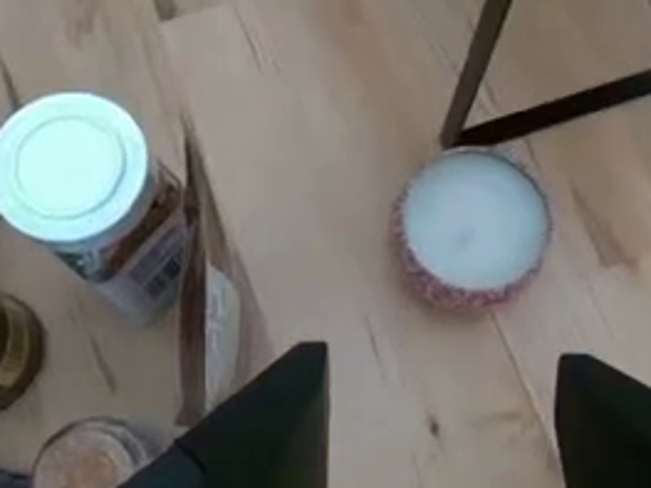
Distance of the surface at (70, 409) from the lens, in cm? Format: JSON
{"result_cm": 31.4}
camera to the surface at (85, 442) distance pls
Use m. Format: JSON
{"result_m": 0.252}
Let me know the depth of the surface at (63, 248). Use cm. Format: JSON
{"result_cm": 22.7}
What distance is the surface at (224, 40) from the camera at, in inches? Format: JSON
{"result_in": 14.0}
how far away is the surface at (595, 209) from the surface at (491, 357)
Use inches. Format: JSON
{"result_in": 3.1}
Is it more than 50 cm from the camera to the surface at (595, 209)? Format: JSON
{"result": false}
